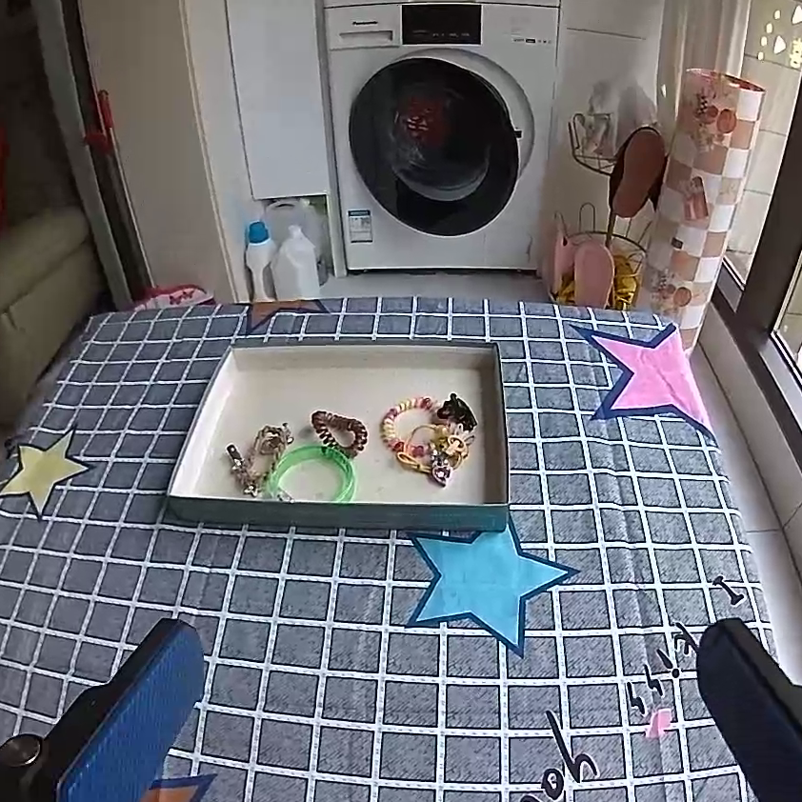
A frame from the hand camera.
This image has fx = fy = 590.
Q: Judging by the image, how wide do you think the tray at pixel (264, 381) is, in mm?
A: ~306 millimetres
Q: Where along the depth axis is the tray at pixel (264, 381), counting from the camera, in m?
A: ~0.609 metres
